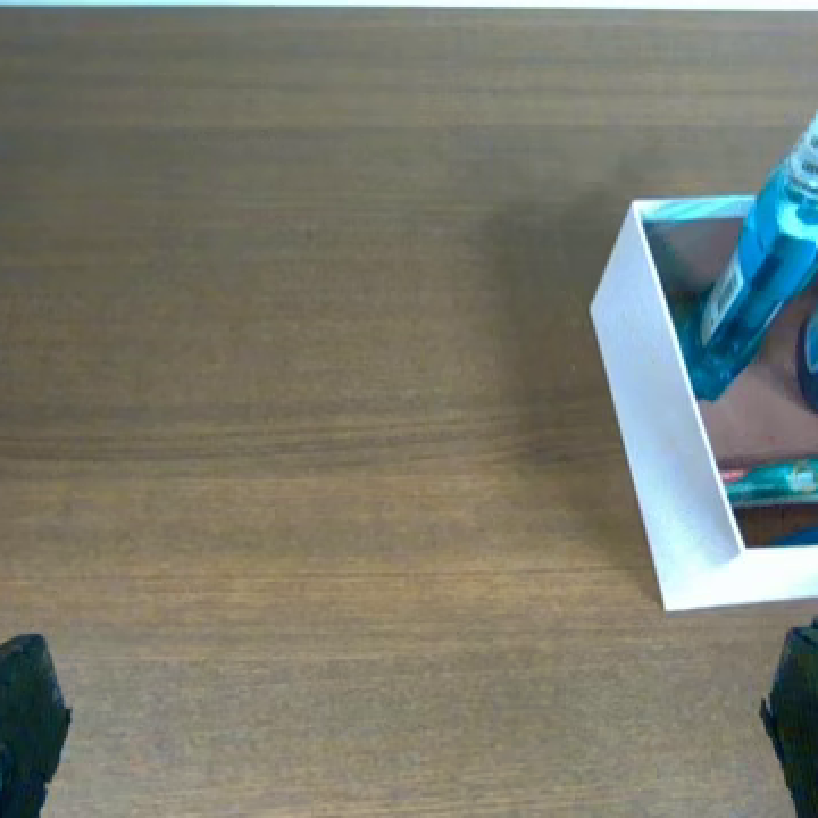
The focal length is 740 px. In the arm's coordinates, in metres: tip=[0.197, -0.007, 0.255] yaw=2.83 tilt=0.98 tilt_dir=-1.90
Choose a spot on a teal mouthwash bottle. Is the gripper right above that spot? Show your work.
Teal mouthwash bottle: at (796, 219)
Spot straight below the gripper: (398, 787)
Gap right in the picture ~ 0.167 m
Gap up in the picture ~ 0.216 m
Picture right, in the arm's axes = (cos(yaw), sin(yaw)) = (cos(2.83), sin(2.83)) = (-0.952, 0.307)
Picture up, in the arm's axes = (-sin(yaw), cos(yaw)) = (-0.307, -0.952)
Move = gap right * picture right + gap up * picture up = 0.167 * (-0.952, 0.307) + 0.216 * (-0.307, -0.952) = (-0.225, -0.154) m
New position = tip + move = (0.197, -0.007) + (-0.225, -0.154) = (-0.028, -0.161) m
Distance to move = sqrt((-0.225)**2 + (-0.154)**2) = 0.273 m
Lined up (within 0.02 m)? 0.273 >= 0.02, so no
